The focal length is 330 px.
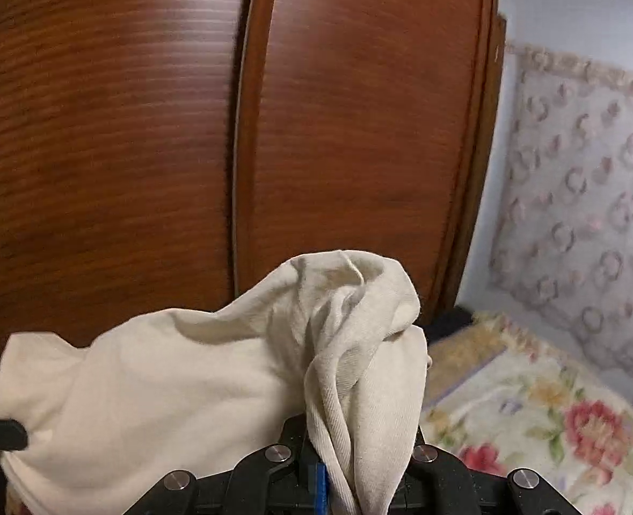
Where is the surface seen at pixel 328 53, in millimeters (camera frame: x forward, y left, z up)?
(686, -14, 486)

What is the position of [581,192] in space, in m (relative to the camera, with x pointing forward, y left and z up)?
(1.284, -1.313, 0.389)

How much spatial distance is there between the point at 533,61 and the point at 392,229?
1.492 m

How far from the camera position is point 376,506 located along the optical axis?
0.205 feet

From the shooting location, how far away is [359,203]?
894 mm

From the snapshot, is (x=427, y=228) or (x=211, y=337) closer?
(x=211, y=337)

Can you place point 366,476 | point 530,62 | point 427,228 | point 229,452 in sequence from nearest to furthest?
point 366,476, point 229,452, point 427,228, point 530,62

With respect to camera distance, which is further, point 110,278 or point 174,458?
point 110,278

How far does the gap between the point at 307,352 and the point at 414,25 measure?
97.7 centimetres

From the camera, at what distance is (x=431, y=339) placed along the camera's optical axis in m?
0.968

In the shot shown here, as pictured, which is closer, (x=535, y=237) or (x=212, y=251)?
(x=212, y=251)

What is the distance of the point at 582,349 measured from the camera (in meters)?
1.305

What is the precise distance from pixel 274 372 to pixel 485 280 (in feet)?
6.731

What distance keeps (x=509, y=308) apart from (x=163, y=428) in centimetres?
203.1

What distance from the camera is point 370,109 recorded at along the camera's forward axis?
0.800 m

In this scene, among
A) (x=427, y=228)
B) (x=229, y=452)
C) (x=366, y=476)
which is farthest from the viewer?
(x=427, y=228)

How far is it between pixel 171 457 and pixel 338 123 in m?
0.783

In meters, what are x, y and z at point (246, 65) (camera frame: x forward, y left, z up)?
(0.621, 0.157, 0.414)

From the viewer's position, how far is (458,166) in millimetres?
1034

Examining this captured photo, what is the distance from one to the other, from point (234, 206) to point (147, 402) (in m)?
0.635

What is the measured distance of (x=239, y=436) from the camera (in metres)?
0.115

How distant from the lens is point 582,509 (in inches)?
15.47

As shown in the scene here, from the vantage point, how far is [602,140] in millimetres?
1125
